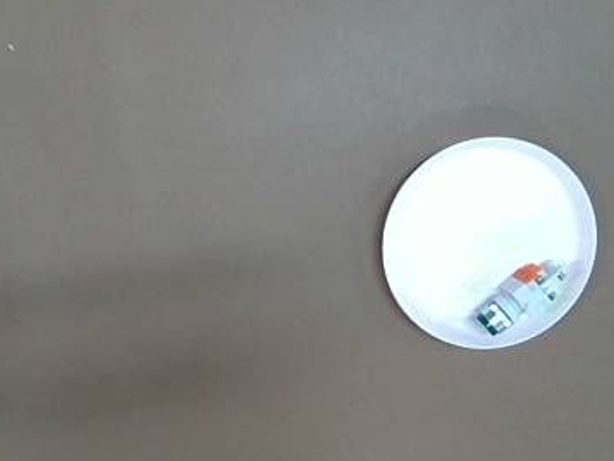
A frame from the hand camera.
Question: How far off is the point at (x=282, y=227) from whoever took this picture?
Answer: ~0.59 meters

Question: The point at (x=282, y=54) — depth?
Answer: ~0.58 meters

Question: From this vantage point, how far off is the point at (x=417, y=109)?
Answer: ~0.59 meters

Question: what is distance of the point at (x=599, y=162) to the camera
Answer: ~0.60 meters

